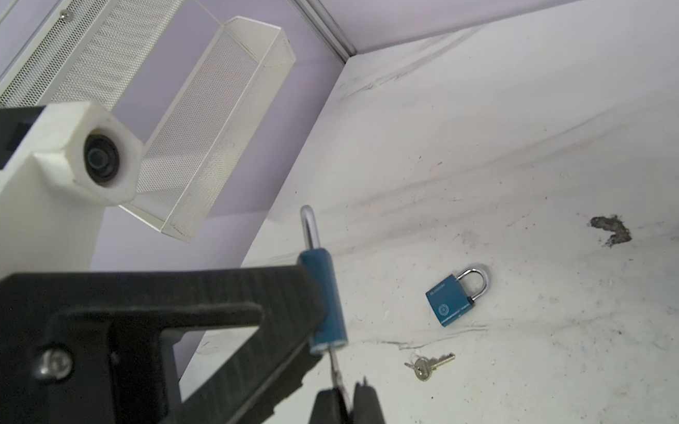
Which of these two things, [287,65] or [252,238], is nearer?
[287,65]

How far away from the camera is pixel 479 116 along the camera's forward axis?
0.44m

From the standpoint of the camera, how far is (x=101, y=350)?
0.09 metres

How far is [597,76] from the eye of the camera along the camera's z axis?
36.0 cm

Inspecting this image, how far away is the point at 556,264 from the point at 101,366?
33.4 centimetres

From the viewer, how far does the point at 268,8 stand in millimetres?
661

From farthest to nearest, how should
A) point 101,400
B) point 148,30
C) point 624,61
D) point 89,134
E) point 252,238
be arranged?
point 252,238 → point 148,30 → point 624,61 → point 89,134 → point 101,400

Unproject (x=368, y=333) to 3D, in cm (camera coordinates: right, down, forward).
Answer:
(3.3, 13.2, 40.3)

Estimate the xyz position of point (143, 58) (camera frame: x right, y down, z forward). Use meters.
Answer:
(-0.252, -0.185, 0.447)

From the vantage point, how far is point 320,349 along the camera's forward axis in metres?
0.10

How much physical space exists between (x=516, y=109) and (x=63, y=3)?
59.7 cm

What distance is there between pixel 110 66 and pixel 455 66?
1.495 feet

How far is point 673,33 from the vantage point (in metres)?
0.33

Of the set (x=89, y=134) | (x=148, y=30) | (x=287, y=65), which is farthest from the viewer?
(x=287, y=65)

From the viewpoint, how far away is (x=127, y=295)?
3.54 inches

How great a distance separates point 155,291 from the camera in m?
0.09

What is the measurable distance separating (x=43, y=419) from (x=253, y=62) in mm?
617

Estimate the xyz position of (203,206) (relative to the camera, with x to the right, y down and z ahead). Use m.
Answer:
(-0.198, -0.008, 0.508)

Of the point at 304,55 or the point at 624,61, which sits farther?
the point at 304,55

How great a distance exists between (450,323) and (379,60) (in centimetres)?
48.8

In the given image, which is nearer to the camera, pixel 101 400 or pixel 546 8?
pixel 101 400

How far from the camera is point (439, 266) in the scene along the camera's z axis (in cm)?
38.3

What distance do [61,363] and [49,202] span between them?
68 millimetres
